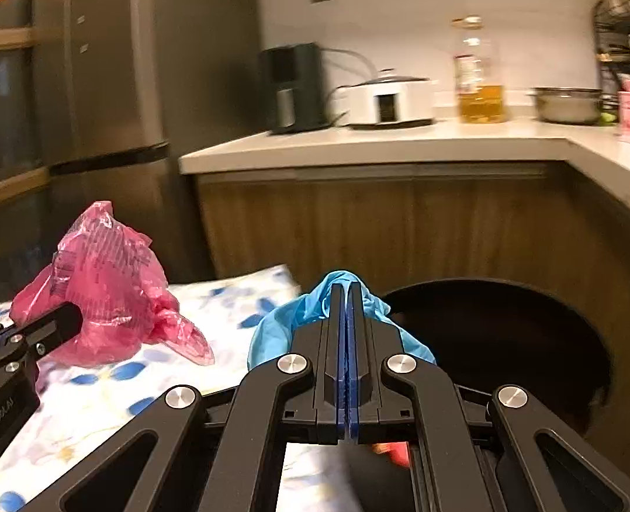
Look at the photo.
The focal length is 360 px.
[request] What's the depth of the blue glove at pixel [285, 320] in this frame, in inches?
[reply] About 5.5 inches.
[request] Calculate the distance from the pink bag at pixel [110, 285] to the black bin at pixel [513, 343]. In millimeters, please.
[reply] Looks like 354 millimeters.
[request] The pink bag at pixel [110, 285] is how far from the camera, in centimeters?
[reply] That's 17.6 centimeters.
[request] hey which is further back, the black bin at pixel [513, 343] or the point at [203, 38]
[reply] The point at [203, 38] lies farther out.
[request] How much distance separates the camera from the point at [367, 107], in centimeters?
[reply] Close to 93.8 centimeters.
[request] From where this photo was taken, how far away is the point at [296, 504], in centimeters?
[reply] Roughly 21.9 centimeters from the viewpoint.
